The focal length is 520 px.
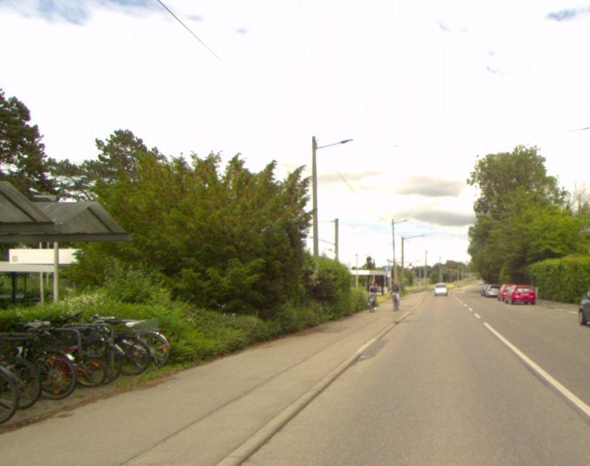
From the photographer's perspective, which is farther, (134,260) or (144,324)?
(134,260)

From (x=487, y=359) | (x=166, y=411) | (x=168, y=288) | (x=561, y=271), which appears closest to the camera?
(x=166, y=411)

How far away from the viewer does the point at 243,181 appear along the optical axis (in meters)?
16.0

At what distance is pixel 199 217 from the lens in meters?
14.1

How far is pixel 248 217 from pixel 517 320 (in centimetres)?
1270

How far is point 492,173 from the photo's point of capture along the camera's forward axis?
238 feet

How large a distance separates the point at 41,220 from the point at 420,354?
767 centimetres

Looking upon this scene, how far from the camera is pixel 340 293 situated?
2224 centimetres

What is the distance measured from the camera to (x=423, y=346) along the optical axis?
13214mm

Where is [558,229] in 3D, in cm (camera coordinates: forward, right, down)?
(4614, 2555, -61)

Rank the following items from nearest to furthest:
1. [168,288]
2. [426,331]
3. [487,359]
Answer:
[487,359] < [168,288] < [426,331]

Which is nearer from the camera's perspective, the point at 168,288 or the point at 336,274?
the point at 168,288

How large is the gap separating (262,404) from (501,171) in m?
69.1

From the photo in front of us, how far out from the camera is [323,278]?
2132 cm

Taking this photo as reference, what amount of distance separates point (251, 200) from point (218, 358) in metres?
5.21

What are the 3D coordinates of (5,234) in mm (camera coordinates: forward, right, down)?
(7612, -3389, 78)

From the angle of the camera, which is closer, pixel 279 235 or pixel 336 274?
pixel 279 235

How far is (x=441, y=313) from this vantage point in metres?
26.8

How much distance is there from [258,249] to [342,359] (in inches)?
184

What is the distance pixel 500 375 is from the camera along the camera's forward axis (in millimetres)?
8555

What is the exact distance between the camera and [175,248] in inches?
544

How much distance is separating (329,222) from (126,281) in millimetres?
27219

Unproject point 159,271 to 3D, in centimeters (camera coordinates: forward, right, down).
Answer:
(1401, -310, 101)
